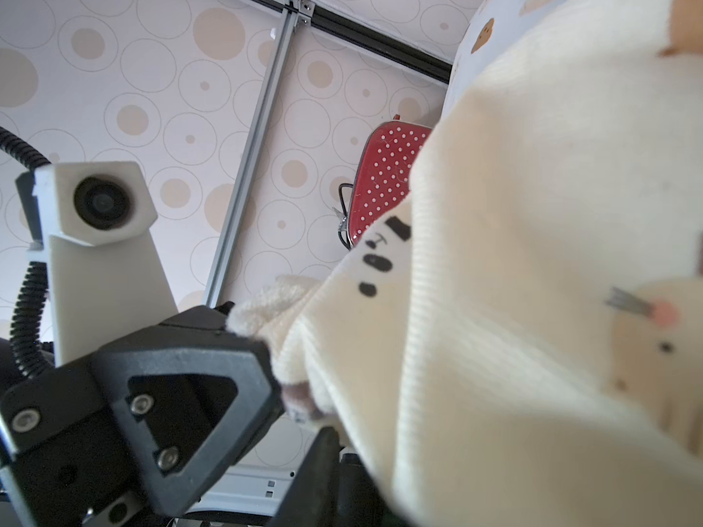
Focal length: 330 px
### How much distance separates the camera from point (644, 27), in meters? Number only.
0.061

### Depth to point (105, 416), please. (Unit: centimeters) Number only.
13.6

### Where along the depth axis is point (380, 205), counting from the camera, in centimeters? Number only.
59.9

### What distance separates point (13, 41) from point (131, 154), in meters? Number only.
0.259

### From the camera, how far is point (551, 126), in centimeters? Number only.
7.0

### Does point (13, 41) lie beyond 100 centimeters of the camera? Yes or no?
no

